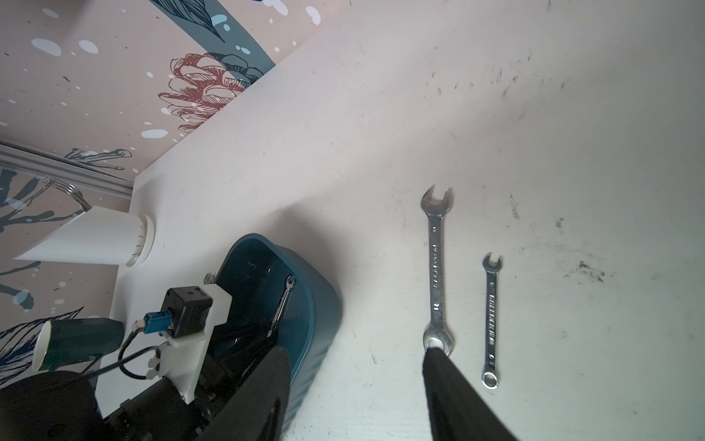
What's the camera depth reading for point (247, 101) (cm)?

49.5 cm

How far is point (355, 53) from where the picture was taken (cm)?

36.8 cm

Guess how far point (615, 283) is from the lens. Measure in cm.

17.7 cm

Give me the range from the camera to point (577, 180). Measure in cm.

20.2 cm

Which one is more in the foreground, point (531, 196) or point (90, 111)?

point (531, 196)

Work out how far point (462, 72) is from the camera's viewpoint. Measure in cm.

27.5 cm

